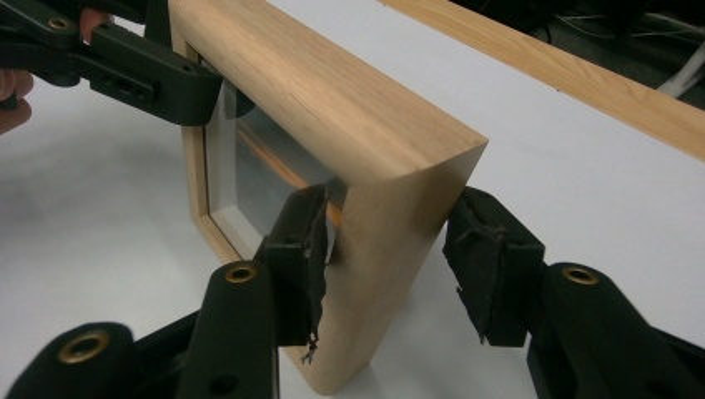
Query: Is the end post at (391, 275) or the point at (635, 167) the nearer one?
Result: end post at (391, 275)
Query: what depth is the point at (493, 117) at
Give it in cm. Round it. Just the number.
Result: 27
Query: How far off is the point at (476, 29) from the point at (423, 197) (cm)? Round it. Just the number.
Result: 38
